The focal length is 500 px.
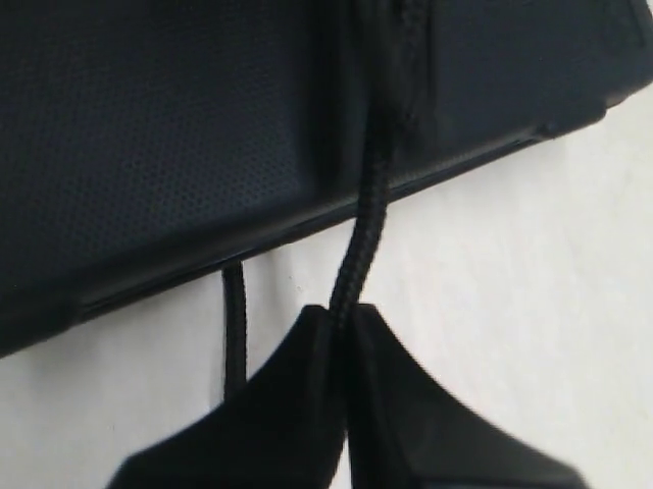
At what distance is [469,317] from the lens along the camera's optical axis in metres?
0.211

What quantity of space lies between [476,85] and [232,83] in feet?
0.238

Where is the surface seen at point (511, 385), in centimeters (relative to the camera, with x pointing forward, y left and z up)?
(21.3, -7.8, -6.8)

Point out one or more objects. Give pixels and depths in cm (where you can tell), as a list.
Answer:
- case (204, 132): 12.3 cm
- cord (367, 224)

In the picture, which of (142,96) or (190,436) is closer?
(190,436)

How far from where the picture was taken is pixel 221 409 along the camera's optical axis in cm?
7.1

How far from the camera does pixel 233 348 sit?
0.178 metres

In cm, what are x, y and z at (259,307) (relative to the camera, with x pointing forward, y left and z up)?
(18.6, 2.4, -3.0)

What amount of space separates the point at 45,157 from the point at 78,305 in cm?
3.4

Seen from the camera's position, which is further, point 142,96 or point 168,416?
point 168,416

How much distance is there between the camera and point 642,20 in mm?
171

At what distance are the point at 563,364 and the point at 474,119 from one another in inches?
5.18

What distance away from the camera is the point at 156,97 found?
0.121m

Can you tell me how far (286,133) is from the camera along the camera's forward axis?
129mm

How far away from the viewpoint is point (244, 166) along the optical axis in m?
0.126

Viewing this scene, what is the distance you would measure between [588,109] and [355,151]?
0.084m

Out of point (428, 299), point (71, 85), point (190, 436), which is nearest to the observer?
point (190, 436)

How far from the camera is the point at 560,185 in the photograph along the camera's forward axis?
231 mm
